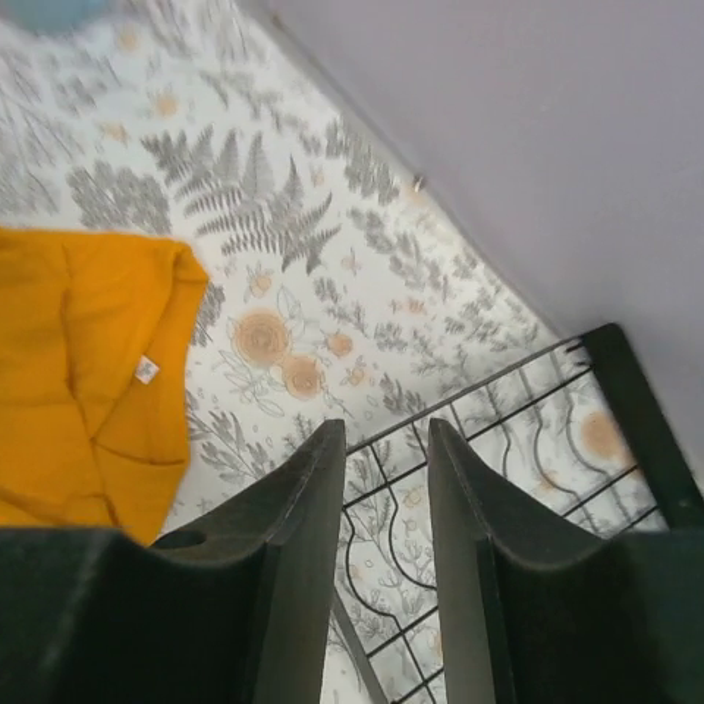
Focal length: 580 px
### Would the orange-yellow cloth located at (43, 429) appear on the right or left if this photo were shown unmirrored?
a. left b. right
a. left

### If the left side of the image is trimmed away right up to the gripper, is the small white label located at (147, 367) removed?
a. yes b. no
a. yes

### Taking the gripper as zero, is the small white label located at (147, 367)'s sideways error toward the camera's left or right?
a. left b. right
a. left

